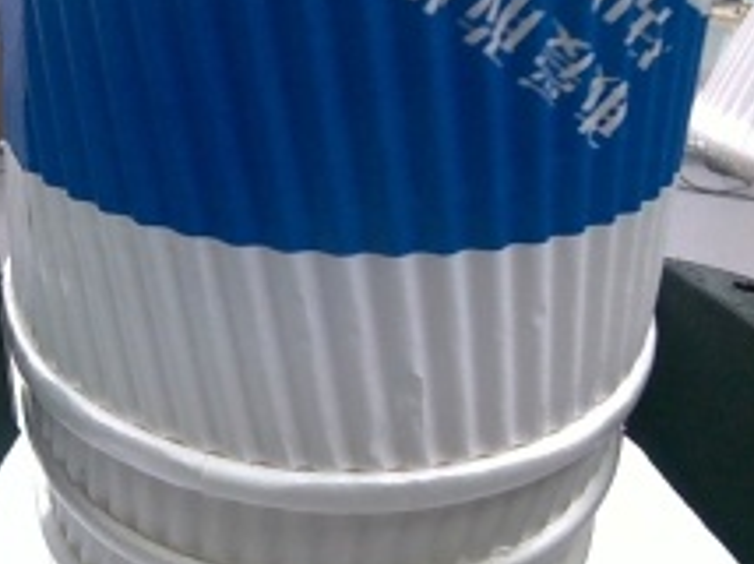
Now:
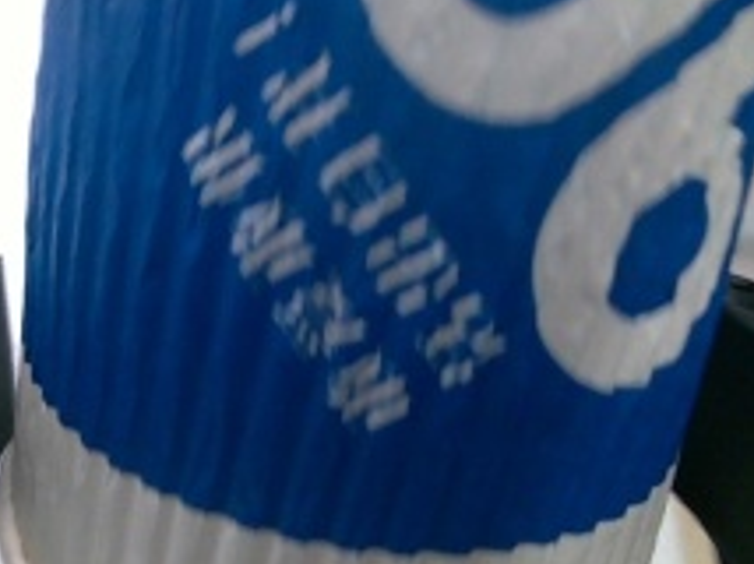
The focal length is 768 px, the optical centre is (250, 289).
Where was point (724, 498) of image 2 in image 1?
on the gripper
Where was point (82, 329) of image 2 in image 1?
on the gripper
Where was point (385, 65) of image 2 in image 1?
out of view
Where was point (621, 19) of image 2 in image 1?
out of view
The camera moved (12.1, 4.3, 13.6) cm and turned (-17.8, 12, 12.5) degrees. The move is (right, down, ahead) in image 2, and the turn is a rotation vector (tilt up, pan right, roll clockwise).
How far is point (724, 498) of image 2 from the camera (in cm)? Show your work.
Same point in image 1: it moves with the camera, so can't triangulate
Depth ≈ 7.9 cm
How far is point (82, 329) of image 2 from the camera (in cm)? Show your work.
Same point in image 1: it moves with the camera, so can't triangulate
Depth ≈ 6.6 cm
